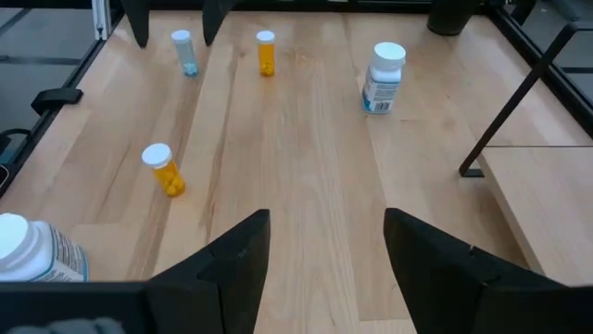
Q1. With the white cap near (157, 156) held still, would the gripper need to move right to line up with it?
(1) No (2) Yes
A1. 1

Q2. Which horizontal direction in the frame leads the white bottle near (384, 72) to the white cap near (157, 156)?
(1) left (2) right
A2. 1

Q3. gripper needs to back off from the white bottle — up or down in the frame?
(1) down (2) up
A3. 1

Q4. To land on the white cap near (157, 156), should the white bottle move up or down on screen?
(1) up (2) down
A4. 2

